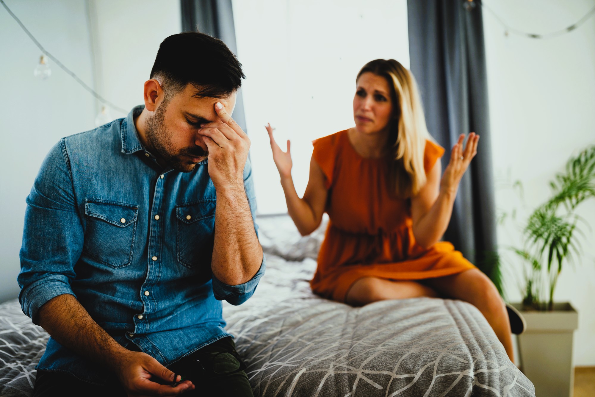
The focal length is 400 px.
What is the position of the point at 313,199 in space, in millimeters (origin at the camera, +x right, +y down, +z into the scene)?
(67, 6, 1684)

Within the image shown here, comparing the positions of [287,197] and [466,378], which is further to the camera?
[287,197]

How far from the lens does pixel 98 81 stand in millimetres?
2557

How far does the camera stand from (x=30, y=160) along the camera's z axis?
172 cm

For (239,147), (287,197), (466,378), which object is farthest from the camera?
(287,197)

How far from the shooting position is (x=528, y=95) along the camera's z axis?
2324 mm

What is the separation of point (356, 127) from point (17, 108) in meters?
1.41

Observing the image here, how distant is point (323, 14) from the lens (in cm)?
232

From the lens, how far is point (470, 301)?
142 cm

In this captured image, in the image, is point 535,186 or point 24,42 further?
point 535,186

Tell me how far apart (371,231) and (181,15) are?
183 cm

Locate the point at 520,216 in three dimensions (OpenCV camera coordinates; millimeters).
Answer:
(1306, 105, 2354)

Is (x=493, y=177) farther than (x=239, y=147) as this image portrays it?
Yes

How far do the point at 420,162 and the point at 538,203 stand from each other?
3.68 feet

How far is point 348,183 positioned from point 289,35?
1.17 meters

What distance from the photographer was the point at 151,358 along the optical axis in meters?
0.81

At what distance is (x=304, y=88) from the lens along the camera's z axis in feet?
7.55

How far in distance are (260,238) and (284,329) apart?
1.15m

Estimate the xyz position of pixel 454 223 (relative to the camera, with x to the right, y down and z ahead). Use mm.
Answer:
(916, 145, 2344)

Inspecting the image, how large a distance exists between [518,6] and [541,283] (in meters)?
1.57

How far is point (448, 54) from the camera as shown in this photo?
2.28 meters

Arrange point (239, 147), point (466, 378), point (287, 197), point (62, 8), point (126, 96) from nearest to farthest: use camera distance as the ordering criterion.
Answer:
point (466, 378) → point (239, 147) → point (287, 197) → point (62, 8) → point (126, 96)

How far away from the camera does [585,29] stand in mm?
2242
